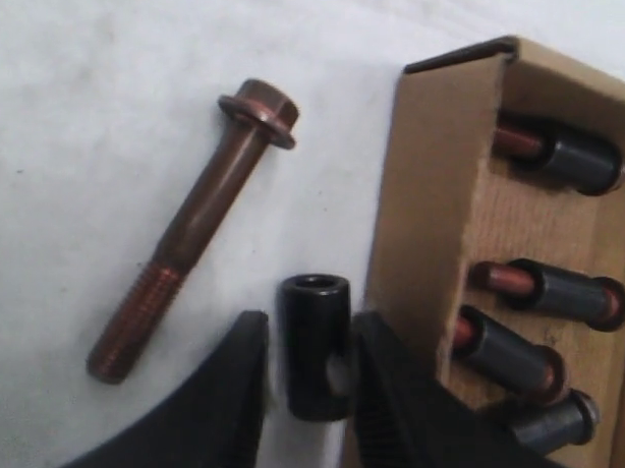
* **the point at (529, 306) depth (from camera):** 0.16 metres
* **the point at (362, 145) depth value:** 0.14 metres
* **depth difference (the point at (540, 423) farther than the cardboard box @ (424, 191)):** 0.04 metres
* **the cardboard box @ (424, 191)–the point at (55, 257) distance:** 0.09 metres
